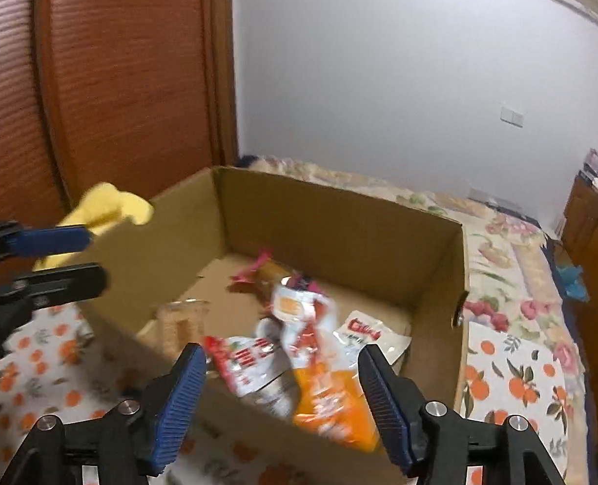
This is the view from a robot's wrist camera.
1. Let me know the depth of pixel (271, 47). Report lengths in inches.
Approximately 71.1 inches.
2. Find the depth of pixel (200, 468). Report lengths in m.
Approximately 0.182 meters.
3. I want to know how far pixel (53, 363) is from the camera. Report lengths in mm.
Approximately 240 millimeters.
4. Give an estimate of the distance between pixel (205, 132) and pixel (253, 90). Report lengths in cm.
Approximately 111.1 centimeters.
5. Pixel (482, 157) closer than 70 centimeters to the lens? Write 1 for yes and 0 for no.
0
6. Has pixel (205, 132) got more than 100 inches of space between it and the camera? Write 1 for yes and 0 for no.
0
